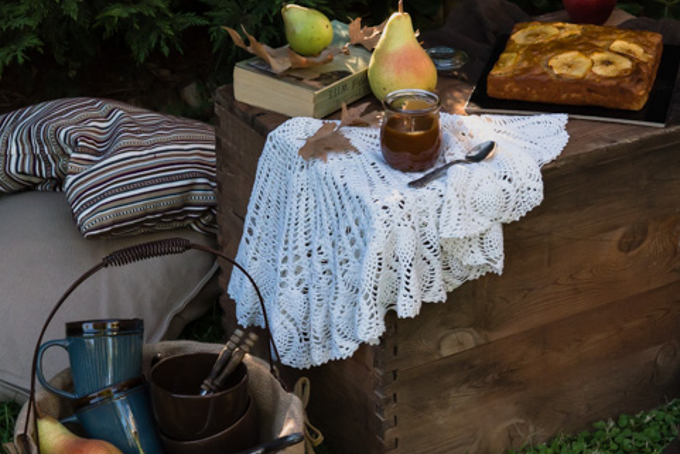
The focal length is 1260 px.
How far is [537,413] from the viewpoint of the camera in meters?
3.20

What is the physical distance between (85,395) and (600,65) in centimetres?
150

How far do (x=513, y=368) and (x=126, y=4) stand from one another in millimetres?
1985

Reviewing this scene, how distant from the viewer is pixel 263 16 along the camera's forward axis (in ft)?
14.5

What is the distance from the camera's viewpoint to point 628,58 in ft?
10.6

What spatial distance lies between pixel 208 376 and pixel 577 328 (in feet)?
3.05

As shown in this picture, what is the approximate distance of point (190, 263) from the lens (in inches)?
144

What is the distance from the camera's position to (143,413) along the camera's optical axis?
2.90 m

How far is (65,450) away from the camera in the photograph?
2751mm

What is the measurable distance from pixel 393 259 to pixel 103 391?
0.70 metres

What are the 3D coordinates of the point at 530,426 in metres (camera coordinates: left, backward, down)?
(-0.49, -3.21, 0.51)

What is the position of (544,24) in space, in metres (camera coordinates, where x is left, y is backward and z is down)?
(-0.57, -3.46, -0.56)

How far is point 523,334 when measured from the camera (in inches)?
121

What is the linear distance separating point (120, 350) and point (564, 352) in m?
1.09

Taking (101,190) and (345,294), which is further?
(101,190)

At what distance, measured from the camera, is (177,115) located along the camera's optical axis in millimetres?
4720

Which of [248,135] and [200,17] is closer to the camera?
[248,135]

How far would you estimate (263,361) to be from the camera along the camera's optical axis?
3.13 m

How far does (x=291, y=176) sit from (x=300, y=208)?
83mm

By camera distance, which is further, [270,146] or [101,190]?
[101,190]

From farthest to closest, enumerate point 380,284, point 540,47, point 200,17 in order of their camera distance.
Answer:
point 200,17, point 540,47, point 380,284

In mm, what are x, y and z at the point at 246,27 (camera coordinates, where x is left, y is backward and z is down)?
(318, -4368, -685)

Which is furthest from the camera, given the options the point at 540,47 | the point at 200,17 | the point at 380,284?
the point at 200,17
